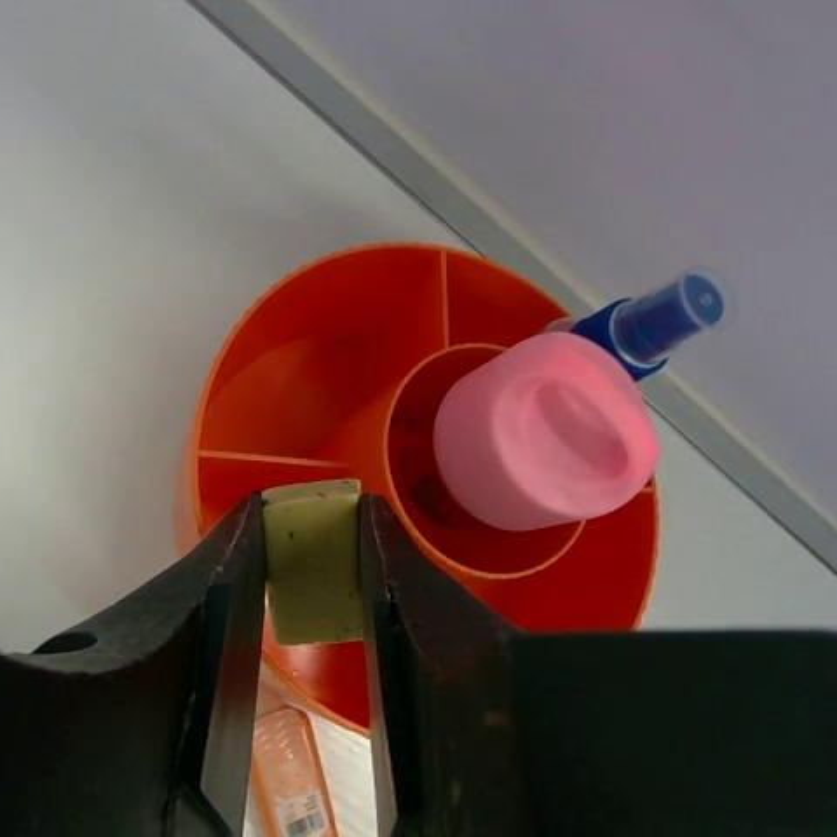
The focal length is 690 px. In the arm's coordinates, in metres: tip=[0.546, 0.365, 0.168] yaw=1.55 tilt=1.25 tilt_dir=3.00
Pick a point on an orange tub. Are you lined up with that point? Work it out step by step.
Orange tub: at (300, 332)
Spot straight below the gripper: (314, 512)
Gap right in the picture ≈ 0.014 m (measured in the arm's xy plane; from this camera angle, the point appears left of the landing spot)
Gap up in the picture ≈ 0.077 m
Picture right, in the arm's axes = (cos(yaw), sin(yaw)) = (cos(1.55), sin(1.55)) = (0.021, 1.000)
Picture up, in the arm's axes = (-sin(yaw), cos(yaw)) = (-1.000, 0.021)
Move = gap right × picture right + gap up × picture up = 0.014 × (0.021, 1.000) + 0.077 × (-1.000, 0.021) = (-0.077, 0.016) m
Goal = tip + move = (0.546, 0.365) + (-0.077, 0.016) = (0.469, 0.381) m
Distance to move = √((-0.077)² + 0.016²) = 0.079 m
Lined up (within 0.02 m)? 0.079 ≥ 0.02, so no
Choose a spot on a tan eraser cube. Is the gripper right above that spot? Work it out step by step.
Tan eraser cube: at (314, 576)
Spot straight below the gripper: (314, 512)
Gap right in the picture ≈ -0.001 m
Gap up in the picture ≈ -0.015 m
Picture right, in the arm's axes = (cos(yaw), sin(yaw)) = (cos(1.55), sin(1.55)) = (0.021, 1.000)
Picture up, in the arm's axes = (-sin(yaw), cos(yaw)) = (-1.000, 0.021)
Move = gap right × picture right + gap up × picture up = -0.001 × (0.021, 1.000) + (-0.015) × (-1.000, 0.021) = (0.015, -0.001) m
Goal = tip + move = (0.546, 0.365) + (0.015, -0.001) = (0.561, 0.364) m
Distance to move = √(0.015² + (-0.001)²) = 0.015 m
Lined up (within 0.02 m)? 0.015 < 0.02, so yes
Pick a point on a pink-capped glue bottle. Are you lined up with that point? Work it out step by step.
Pink-capped glue bottle: at (544, 431)
Spot straight below the gripper: (314, 512)
Gap right in the picture ≈ 0.040 m
Gap up in the picture ≈ 0.012 m
Picture right, in the arm's axes = (cos(yaw), sin(yaw)) = (cos(1.55), sin(1.55)) = (0.021, 1.000)
Picture up, in the arm's axes = (-sin(yaw), cos(yaw)) = (-1.000, 0.021)
Move = gap right × picture right + gap up × picture up = 0.040 × (0.021, 1.000) + 0.012 × (-1.000, 0.021) = (-0.011, 0.040) m
Goal = tip + move = (0.546, 0.365) + (-0.011, 0.040) = (0.535, 0.405) m
Distance to move = √((-0.011)² + 0.040²) = 0.041 m
Lined up (within 0.02 m)? 0.041 ≥ 0.02, so no
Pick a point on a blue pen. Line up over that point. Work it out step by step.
Blue pen: at (658, 319)
Spot straight below the gripper: (314, 512)
Gap right in the picture ≈ 0.078 m
Gap up in the picture ≈ 0.046 m
Picture right, in the arm's axes = (cos(yaw), sin(yaw)) = (cos(1.55), sin(1.55)) = (0.021, 1.000)
Picture up, in the arm's axes = (-sin(yaw), cos(yaw)) = (-1.000, 0.021)
Move = gap right × picture right + gap up × picture up = 0.078 × (0.021, 1.000) + 0.046 × (-1.000, 0.021) = (-0.044, 0.079) m
Goal = tip + move = (0.546, 0.365) + (-0.044, 0.079) = (0.502, 0.444) m
Distance to move = √((-0.044)² + 0.079²) = 0.090 m
Lined up to begin with (within 0.02 m)? 0.090 ≥ 0.02, so no
